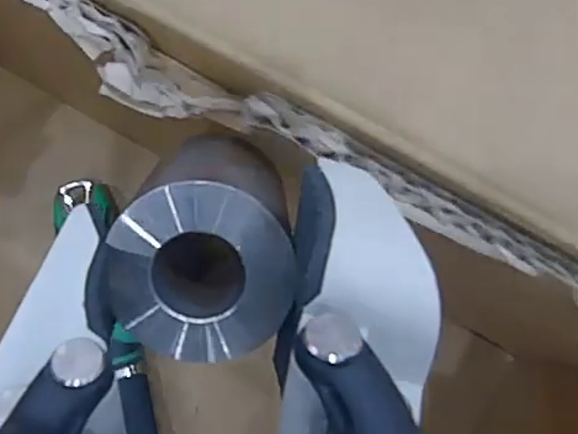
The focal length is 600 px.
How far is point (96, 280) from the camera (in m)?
0.10
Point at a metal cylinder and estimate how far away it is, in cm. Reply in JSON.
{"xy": [199, 266], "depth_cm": 11.3}
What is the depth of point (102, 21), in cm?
13.9
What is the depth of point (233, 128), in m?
0.16
